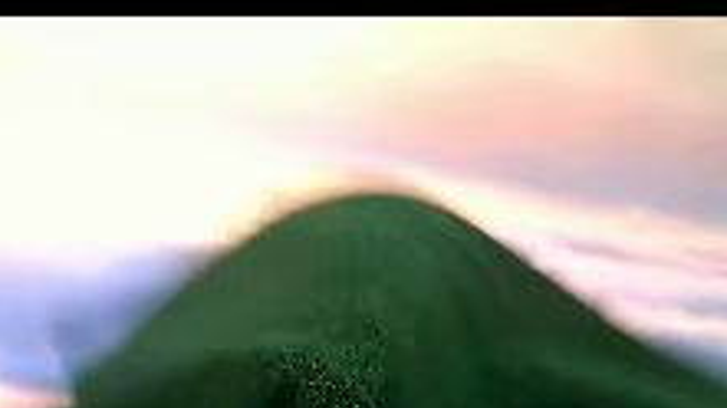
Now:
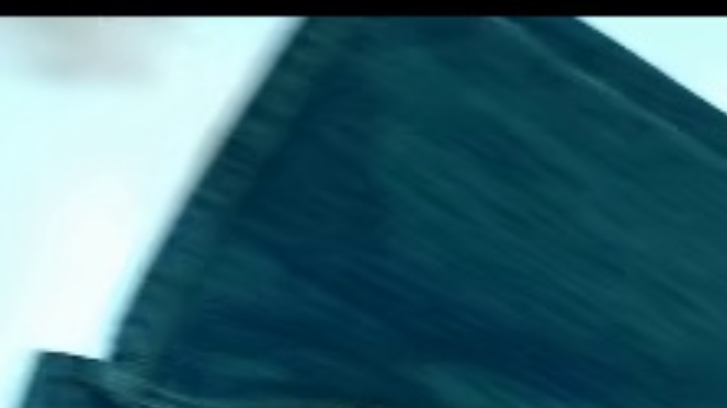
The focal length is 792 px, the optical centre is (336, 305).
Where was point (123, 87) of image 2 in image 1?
out of view
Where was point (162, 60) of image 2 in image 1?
out of view
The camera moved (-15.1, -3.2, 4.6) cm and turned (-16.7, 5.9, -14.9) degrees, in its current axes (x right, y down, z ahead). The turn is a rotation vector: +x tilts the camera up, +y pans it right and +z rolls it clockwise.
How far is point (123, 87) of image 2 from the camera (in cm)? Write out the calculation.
Same point in image 1: out of view, so can't triangulate
Depth by eye ≈ 31.4 cm
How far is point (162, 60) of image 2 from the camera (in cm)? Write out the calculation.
Same point in image 1: out of view, so can't triangulate
Depth by eye ≈ 31.6 cm
